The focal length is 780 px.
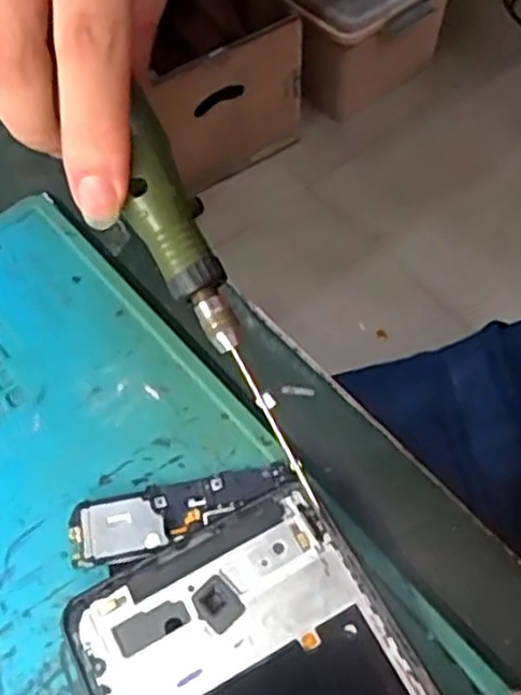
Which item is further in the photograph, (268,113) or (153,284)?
(268,113)

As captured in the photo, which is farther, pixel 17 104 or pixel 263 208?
pixel 263 208

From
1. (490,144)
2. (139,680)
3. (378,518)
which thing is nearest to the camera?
(139,680)

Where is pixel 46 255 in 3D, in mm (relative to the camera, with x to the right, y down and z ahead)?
(-75, -32, 269)

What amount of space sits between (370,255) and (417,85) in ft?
1.27

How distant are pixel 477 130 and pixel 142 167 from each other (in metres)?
1.22

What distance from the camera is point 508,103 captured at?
4.397 ft

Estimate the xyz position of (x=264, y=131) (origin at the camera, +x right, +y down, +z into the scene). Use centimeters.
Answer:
(0.7, -35.9, 128.2)

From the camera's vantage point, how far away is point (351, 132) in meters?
1.33

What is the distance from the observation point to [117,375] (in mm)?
245

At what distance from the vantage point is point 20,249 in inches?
10.67

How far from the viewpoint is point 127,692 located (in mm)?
194

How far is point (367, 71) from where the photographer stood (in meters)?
1.34

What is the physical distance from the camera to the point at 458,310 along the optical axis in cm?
116.3

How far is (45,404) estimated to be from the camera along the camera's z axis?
242mm

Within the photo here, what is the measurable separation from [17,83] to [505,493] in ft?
1.23

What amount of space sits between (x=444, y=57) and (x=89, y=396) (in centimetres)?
134.1

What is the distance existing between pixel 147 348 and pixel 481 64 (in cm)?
132.6

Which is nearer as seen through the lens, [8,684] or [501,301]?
[8,684]

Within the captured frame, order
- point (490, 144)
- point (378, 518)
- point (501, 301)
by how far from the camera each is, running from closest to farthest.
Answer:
point (378, 518) → point (501, 301) → point (490, 144)

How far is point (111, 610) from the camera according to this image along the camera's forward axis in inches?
8.02

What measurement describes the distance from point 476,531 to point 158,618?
92 mm

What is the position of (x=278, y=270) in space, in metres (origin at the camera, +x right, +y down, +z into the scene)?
(0.028, -0.118, 1.179)
